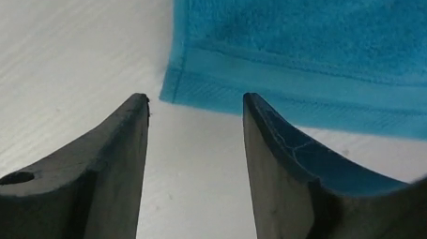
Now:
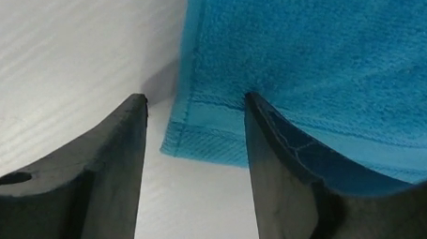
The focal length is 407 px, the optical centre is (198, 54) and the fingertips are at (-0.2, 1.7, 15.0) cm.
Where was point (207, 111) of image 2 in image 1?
[203, 57]
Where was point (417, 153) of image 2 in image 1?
[404, 92]
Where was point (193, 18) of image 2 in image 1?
out of view
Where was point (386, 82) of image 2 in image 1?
[369, 19]
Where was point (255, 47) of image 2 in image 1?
out of view
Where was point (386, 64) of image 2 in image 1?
out of view
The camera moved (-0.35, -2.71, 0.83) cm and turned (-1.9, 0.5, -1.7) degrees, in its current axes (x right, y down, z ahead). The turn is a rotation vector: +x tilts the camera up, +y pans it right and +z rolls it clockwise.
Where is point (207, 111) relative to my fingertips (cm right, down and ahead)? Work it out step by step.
In image 1: (203, 57)
Lens distortion: small
With the camera's turn undone = (203, 57) rotated by (1.9, -0.5, 1.7) degrees = (200, 44)
Disparity in y = 44 − 111 = -67 px
Pixels from centre = 44 − 54 = -10 px
Depth = (focal length × move down − pixels from centre × move ahead) ÷ disparity = (407 × (-2.71) − (-10) × 0.83) ÷ (-67) = (-1102.97 − (-8.3)) ÷ (-67) = -1094.67 ÷ (-67) = 16.3 cm
Right of the camera = (x − centre x) × depth ÷ focal length = (207 − 198) × 16.3 ÷ 407 = 0.4 cm
Down from the camera = (y − centre y) × depth ÷ focal length = (111 − 54) × 16.3 ÷ 407 = 2.3 cm
Offset = (right, down, depth) − fingertips = (0.4, 2.3, 16.3) − (-0.2, 1.7, 15.0) = (0.6, 0.6, 1.3) cm
Between the fingers? maybe
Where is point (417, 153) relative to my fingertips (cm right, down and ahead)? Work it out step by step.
In image 1: (404, 92)
Lens distortion: small
With the camera's turn undone = (404, 92) rotated by (1.9, -0.5, 1.7) degrees = (398, 84)
Disparity in y = 84 − 153 = -69 px
Pixels from centre = 84 − 54 = 30 px
Depth = (focal length × move down − pixels from centre × move ahead) ÷ disparity = (407 × (-2.71) − 30 × 0.83) ÷ (-69) = (-1102.97 − 24.9) ÷ (-69) = -1127.87 ÷ (-69) = 16.3 cm
Right of the camera = (x − centre x) × depth ÷ focal length = (417 − 198) × 16.3 ÷ 407 = 8.8 cm
Down from the camera = (y − centre y) × depth ÷ focal length = (153 − 54) × 16.3 ÷ 407 = 4.0 cm
Offset = (right, down, depth) − fingertips = (8.8, 4.0, 16.3) − (-0.2, 1.7, 15.0) = (9.0, 2.3, 1.3) cm
Between the fingers? no
